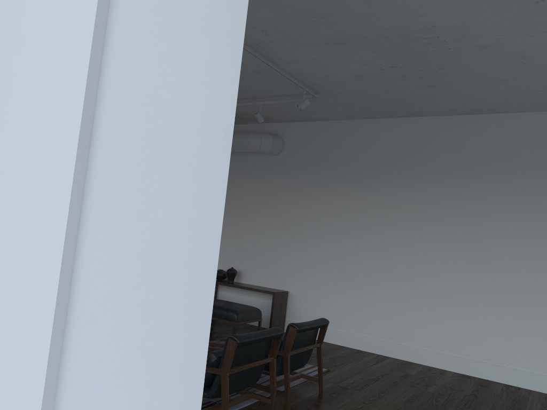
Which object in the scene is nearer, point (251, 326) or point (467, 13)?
point (467, 13)

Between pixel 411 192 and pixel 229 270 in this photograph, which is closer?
pixel 411 192

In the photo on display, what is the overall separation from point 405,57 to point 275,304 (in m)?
3.86

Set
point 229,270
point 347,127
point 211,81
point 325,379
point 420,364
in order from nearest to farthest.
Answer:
point 211,81 → point 325,379 → point 420,364 → point 347,127 → point 229,270

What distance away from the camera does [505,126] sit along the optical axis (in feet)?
19.1

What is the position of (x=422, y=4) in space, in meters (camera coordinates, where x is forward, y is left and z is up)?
(3.50, -1.10, 1.48)

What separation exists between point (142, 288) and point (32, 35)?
3.54ft

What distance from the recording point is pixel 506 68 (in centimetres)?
447

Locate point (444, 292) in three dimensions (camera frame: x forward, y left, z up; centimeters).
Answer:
(597, -215, -110)

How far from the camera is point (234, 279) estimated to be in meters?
7.69

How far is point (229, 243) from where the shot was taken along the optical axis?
7.82m

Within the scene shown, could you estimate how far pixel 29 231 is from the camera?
137 cm

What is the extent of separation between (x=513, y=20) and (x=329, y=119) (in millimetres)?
3590

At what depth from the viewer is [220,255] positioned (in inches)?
311

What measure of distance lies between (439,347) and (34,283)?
5580 mm

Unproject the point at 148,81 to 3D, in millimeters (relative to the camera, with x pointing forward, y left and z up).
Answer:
(808, 214, 211)

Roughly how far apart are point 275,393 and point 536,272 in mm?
3547

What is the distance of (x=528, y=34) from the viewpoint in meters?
3.78

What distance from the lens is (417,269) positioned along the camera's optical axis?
6.18 metres

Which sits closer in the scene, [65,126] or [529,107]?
[65,126]

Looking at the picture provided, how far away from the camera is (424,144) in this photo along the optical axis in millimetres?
6318

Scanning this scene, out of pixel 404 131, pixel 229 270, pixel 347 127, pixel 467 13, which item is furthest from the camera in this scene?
pixel 229 270

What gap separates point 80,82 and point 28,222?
1.43 ft
